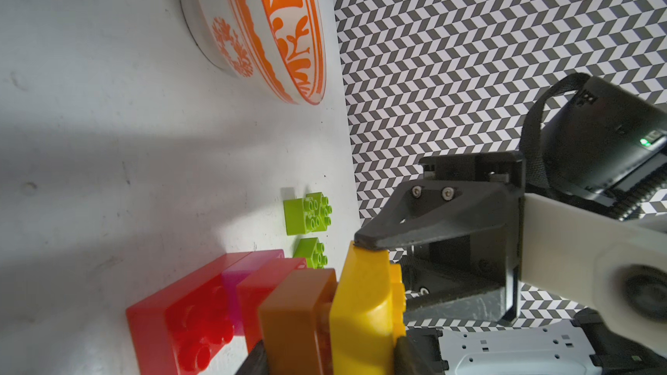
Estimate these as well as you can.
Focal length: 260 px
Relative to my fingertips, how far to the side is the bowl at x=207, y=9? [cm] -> Left: 5.4 centimetres
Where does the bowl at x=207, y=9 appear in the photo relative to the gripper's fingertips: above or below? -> Above
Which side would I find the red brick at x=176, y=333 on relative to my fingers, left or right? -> Left
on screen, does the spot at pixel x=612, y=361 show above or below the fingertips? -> Below
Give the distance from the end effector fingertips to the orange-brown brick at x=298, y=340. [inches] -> 0.9 inches
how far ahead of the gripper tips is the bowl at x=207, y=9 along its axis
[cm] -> 8.7 centimetres
